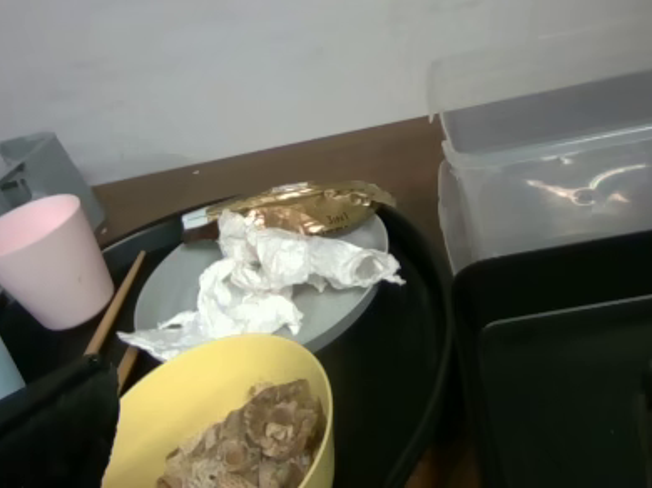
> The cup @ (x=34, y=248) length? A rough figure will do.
10 centimeters
